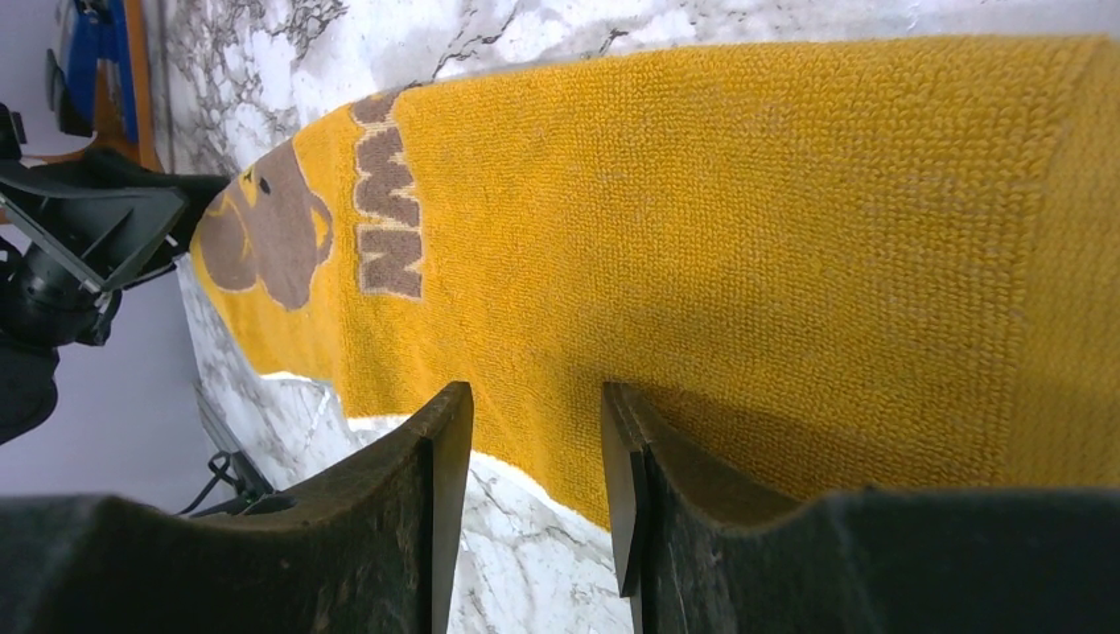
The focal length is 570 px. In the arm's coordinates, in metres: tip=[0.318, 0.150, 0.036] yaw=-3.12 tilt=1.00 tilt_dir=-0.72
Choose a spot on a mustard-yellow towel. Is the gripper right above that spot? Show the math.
Mustard-yellow towel: pixel (787, 231)
Going straight down, the gripper lands at: (573, 379)
Error right in the picture ≈ 0.058 m
Error up in the picture ≈ 0.045 m
Picture right, in the arm's axes = (cos(yaw), sin(yaw)) = (cos(-3.12), sin(-3.12)) = (-1.000, -0.022)
Picture up, in the arm's axes = (-sin(yaw), cos(yaw)) = (0.022, -1.000)
Move = error right × picture right + error up × picture up = 0.058 × (-1.000, -0.022) + 0.045 × (0.022, -1.000) = (-0.057, -0.046) m
Target = tip + move = (0.318, 0.150) + (-0.057, -0.046) = (0.261, 0.104) m
Length of the move = √((-0.057)² + (-0.046)²) = 0.073 m
Lined up (within 0.02 m)? 0.073 ≥ 0.02, so no
